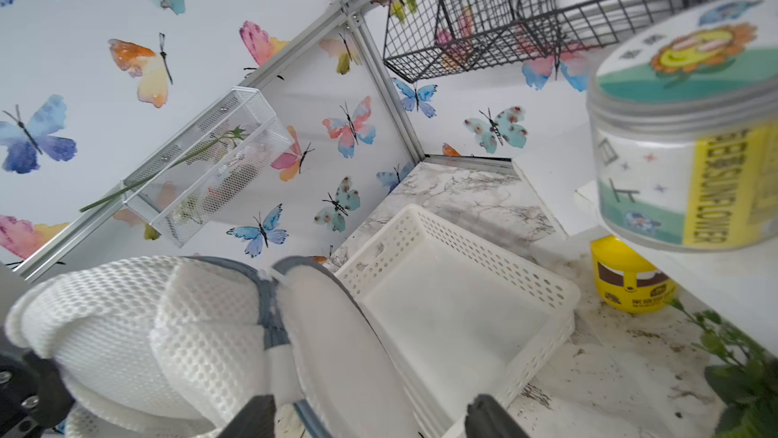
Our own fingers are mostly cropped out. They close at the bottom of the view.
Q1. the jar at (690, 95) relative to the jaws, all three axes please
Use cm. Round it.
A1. 13cm right, 8cm up and 7cm forward.

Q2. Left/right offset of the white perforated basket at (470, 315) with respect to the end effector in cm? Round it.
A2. 16cm right.

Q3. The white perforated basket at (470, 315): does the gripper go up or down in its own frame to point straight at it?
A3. Down.

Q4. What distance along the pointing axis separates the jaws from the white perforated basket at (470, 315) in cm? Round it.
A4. 31cm.

